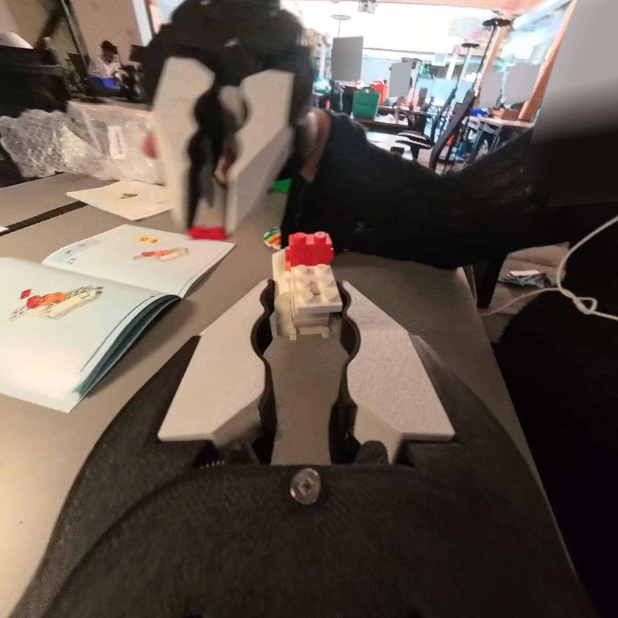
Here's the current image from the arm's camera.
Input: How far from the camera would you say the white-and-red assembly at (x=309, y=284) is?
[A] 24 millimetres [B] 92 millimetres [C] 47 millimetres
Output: [B] 92 millimetres
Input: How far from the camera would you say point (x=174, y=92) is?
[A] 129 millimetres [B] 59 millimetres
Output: [A] 129 millimetres
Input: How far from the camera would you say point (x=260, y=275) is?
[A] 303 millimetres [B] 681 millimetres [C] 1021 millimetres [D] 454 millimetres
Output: [A] 303 millimetres
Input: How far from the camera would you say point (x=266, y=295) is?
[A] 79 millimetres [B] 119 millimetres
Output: [B] 119 millimetres
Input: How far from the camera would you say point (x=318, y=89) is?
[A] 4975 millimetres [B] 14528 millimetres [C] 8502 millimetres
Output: [A] 4975 millimetres
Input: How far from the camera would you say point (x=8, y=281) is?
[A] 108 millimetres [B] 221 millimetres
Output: [B] 221 millimetres
